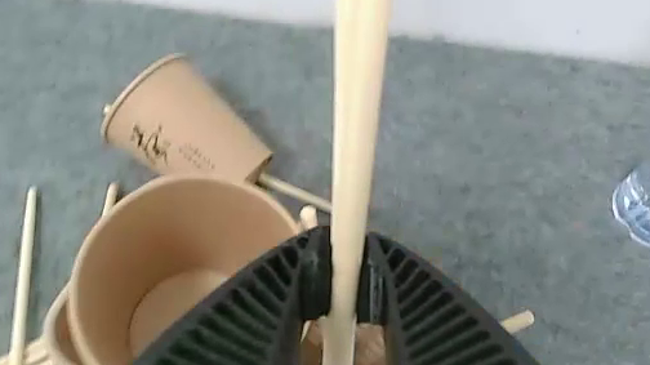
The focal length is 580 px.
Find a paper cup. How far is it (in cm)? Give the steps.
Position in the image: (169, 120)
Opposite edges: (152, 168), (224, 102)
Size in pixels = sqrt((224 - 152)^2 + (168 - 102)^2) = 98 px
Actual size ≈ 6.2 cm
Depth = focal length * actual size / size in pixels = 580 * 6.2 / 98 = 36.7 cm
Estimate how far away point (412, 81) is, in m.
0.49
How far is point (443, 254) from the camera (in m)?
0.41
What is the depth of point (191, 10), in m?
0.49
